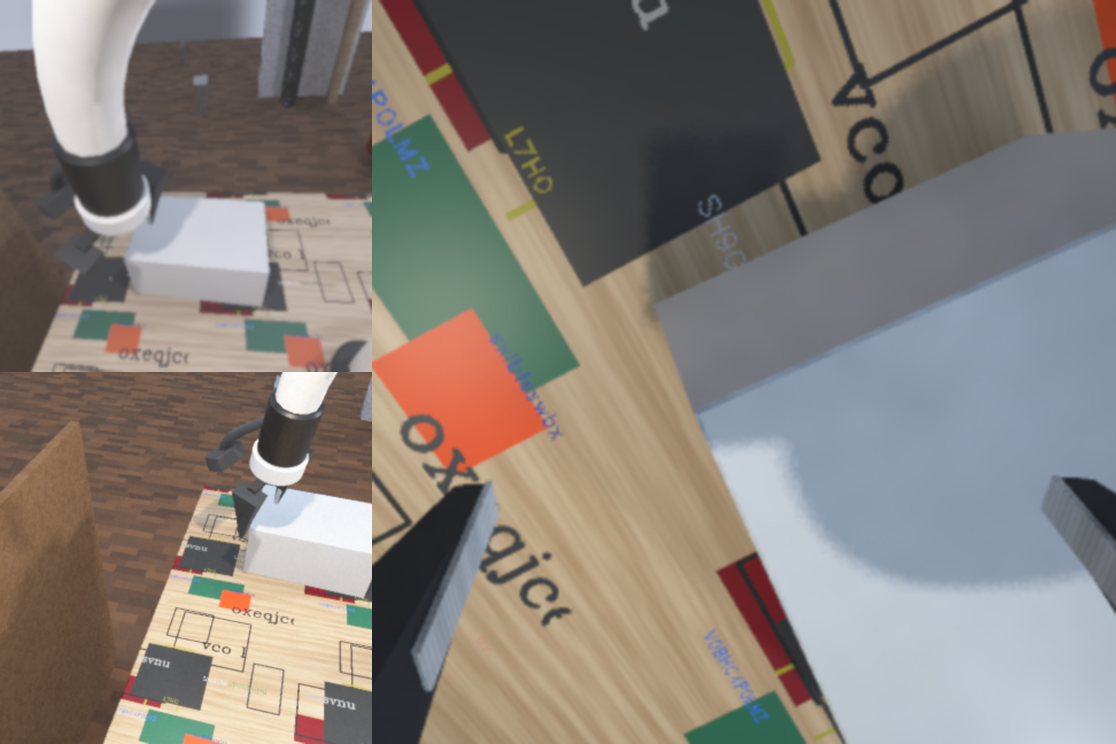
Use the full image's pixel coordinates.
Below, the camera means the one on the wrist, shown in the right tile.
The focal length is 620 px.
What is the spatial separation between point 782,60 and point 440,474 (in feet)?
0.58

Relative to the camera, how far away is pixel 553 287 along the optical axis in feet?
0.63

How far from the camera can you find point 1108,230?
121 millimetres

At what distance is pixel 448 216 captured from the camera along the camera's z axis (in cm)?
17.9

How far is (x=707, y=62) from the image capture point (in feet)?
0.60

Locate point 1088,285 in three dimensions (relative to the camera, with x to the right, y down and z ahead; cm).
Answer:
(6.3, -1.6, 12.3)

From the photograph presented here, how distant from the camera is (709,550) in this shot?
0.24m

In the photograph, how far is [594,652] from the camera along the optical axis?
0.24m

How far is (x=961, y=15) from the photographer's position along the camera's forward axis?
196mm

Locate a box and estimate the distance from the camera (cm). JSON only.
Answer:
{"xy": [1019, 369], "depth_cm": 12.6}

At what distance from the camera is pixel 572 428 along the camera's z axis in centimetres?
21.0

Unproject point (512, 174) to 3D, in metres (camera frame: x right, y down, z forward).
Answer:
(-0.071, -0.060, 0.180)
